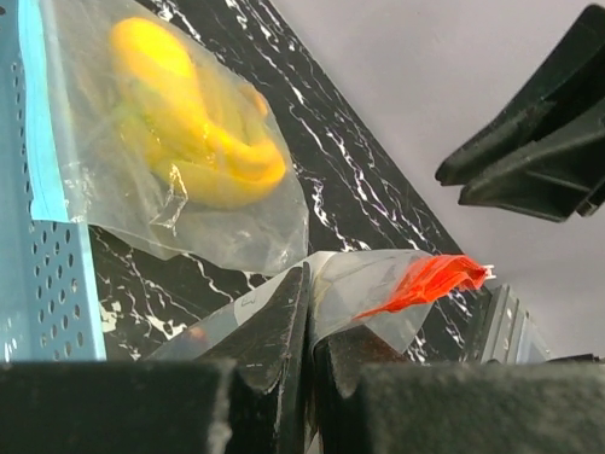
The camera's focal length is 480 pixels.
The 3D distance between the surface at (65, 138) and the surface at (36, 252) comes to 8 centimeters.
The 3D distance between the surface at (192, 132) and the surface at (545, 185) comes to 24 centimeters.
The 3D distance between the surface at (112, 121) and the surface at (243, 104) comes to 16 centimeters.
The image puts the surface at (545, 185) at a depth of 25 centimeters.
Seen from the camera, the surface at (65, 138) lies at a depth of 26 centimeters.
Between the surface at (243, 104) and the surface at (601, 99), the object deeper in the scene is the surface at (243, 104).
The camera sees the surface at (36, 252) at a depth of 29 centimeters.
